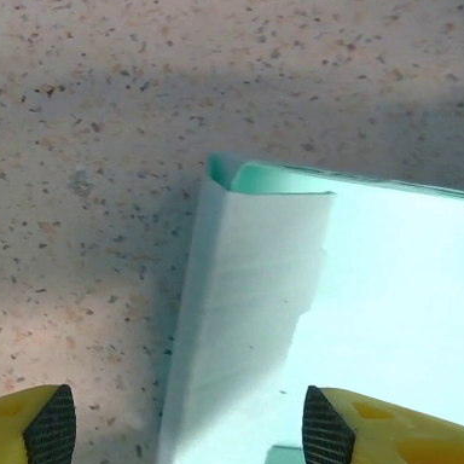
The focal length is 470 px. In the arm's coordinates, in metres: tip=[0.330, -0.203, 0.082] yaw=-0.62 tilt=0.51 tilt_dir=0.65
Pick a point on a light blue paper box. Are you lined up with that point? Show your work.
Light blue paper box: at (417, 297)
Going straight down, the gripper lands at: (156, 339)
Gap right in the image: about 0.090 m
Gap up in the image: about 0.015 m
Image right, in the arm's axes = (cos(yaw), sin(yaw)) = (cos(-0.62), sin(-0.62)) = (0.814, -0.581)
Image up, in the arm's axes = (-sin(yaw), cos(yaw)) = (0.581, 0.814)
Move = gap right * image right + gap up * image up = 0.090 * (0.814, -0.581) + 0.015 * (0.581, 0.814) = (0.082, -0.040) m
New position = tip + move = (0.330, -0.203) + (0.082, -0.040) = (0.412, -0.243) m
Distance to move = sqrt(0.082^2 + (-0.040)^2) = 0.091 m
Lined up (within 0.02 m)? 0.091 >= 0.02, so no
